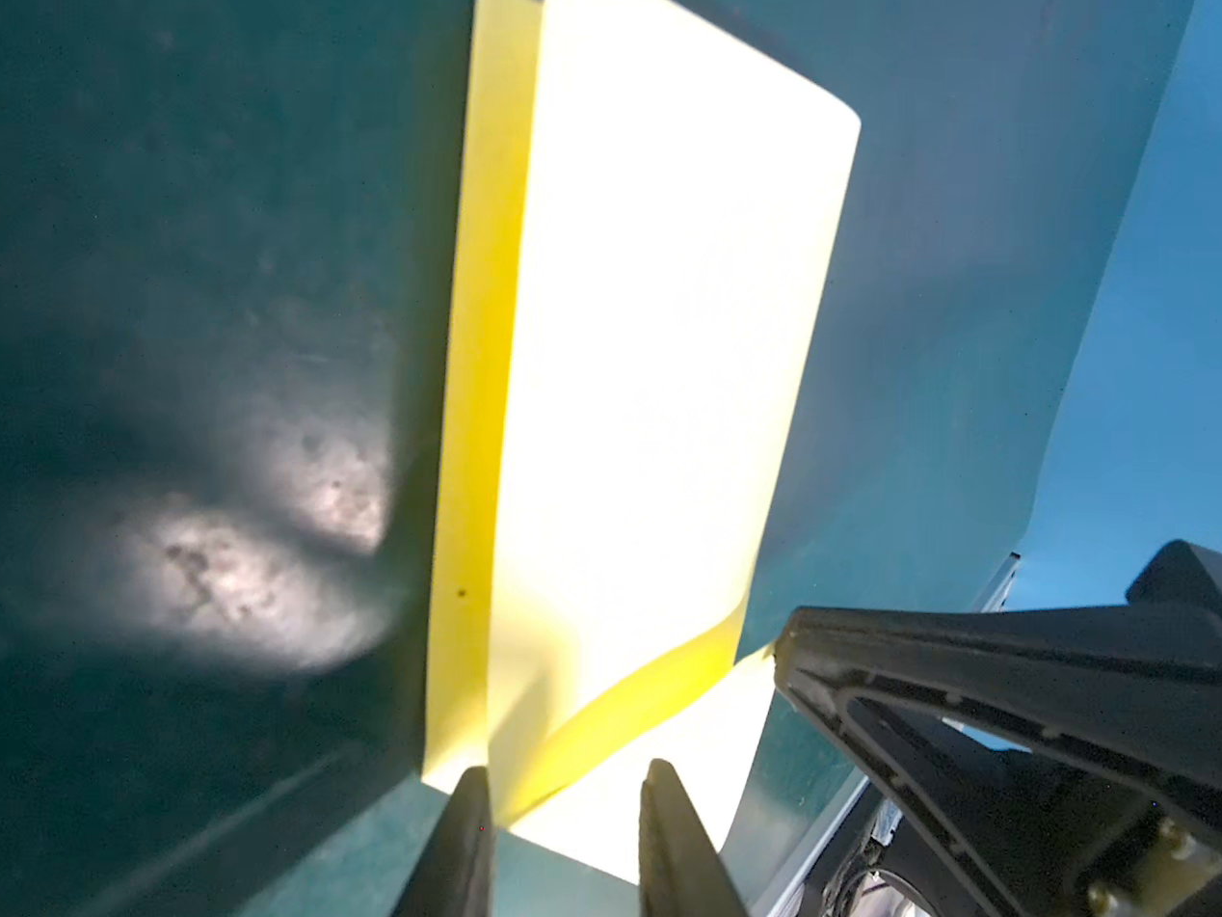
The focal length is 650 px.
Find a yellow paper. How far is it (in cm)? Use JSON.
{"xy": [638, 286], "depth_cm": 9.4}
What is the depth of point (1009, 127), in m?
0.195
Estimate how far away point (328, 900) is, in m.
0.089
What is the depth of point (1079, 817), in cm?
12.1
